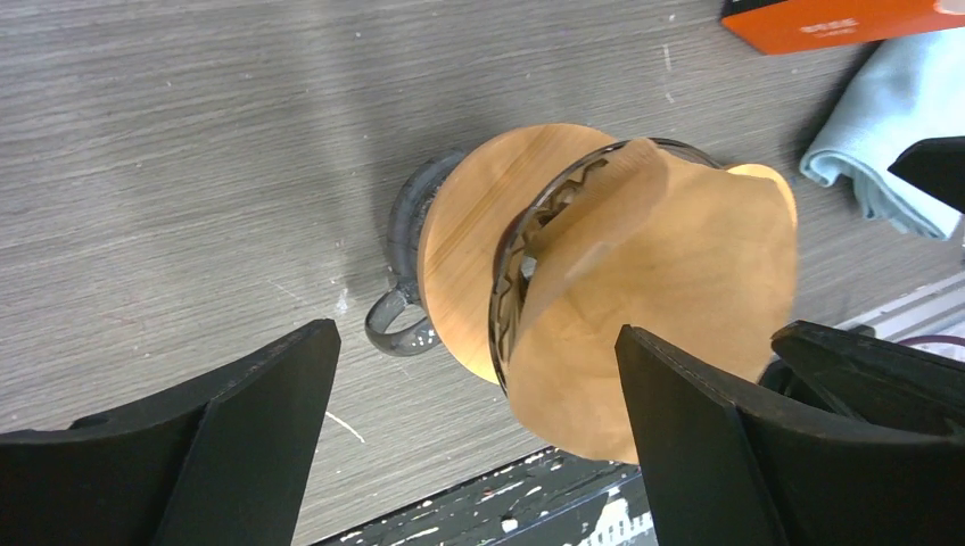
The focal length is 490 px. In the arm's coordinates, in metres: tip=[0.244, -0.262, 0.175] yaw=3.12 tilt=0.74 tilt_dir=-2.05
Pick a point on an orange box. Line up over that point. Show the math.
Orange box: pixel (782, 25)
Going straight down, the gripper lands at: (424, 291)
Gap right in the image: about 0.254 m
Gap up in the image: about 0.139 m
Image right, in the arm's axes = (cos(yaw), sin(yaw)) = (cos(3.12), sin(3.12)) = (-1.000, 0.022)
Image up, in the arm's axes = (-sin(yaw), cos(yaw)) = (-0.022, -1.000)
Move = gap right * image right + gap up * image up = 0.254 * (-1.000, 0.022) + 0.139 * (-0.022, -1.000) = (-0.257, -0.133) m
New position = tip + move = (0.244, -0.262) + (-0.257, -0.133) = (-0.013, -0.395) m
Distance to move = sqrt((-0.257)^2 + (-0.133)^2) = 0.289 m
Already lined up (within 0.02 m)? 0.289 >= 0.02, so no
